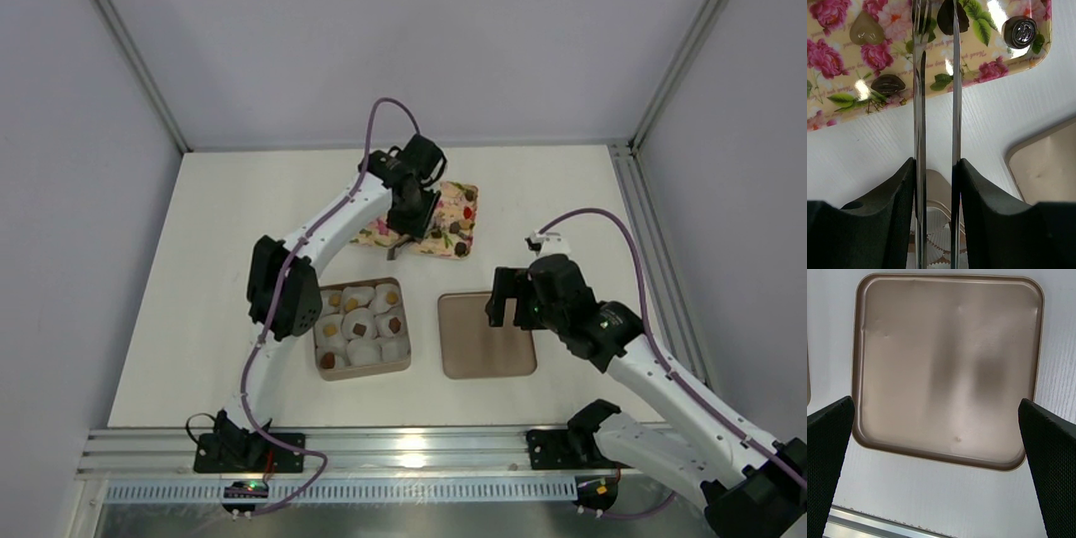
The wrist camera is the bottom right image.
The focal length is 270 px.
Before the grasp: does the lid located at (x=946, y=364) fit within a 26 centimetres grip aperture? True or false?
True.
